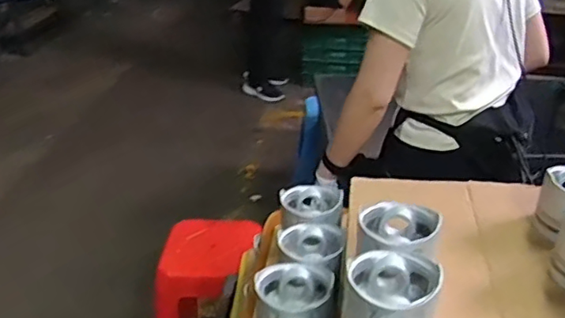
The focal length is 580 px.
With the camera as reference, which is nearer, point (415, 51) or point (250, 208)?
point (415, 51)

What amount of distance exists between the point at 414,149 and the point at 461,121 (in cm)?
11.9

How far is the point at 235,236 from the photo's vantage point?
166.3 cm

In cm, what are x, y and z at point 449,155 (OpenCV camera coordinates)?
(35.2, -0.8, 118.9)

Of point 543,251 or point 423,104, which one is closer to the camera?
point 543,251

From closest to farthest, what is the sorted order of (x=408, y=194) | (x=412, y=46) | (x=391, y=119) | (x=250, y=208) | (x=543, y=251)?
(x=543, y=251)
(x=408, y=194)
(x=412, y=46)
(x=391, y=119)
(x=250, y=208)

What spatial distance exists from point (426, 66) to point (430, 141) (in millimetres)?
169

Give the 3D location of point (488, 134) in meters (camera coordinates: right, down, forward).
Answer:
(0.423, -0.052, 1.152)

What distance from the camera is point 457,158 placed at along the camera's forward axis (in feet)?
3.87

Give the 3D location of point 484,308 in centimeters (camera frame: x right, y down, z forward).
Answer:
(24.2, 17.8, 66.0)

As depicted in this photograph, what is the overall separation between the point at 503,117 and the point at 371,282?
0.67 metres

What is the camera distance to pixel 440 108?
1171 millimetres

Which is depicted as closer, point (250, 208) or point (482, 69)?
point (482, 69)

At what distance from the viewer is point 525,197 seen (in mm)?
915

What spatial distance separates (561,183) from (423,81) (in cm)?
39.1

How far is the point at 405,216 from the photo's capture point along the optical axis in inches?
29.03

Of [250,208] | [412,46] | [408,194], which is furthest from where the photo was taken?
[250,208]

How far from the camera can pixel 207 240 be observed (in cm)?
168.1

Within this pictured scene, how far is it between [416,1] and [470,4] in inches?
4.27

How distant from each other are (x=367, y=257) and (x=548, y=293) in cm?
25.2

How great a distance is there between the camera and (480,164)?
3.790 ft

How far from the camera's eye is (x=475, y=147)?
3.791 ft

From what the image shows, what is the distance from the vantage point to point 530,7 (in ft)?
3.91
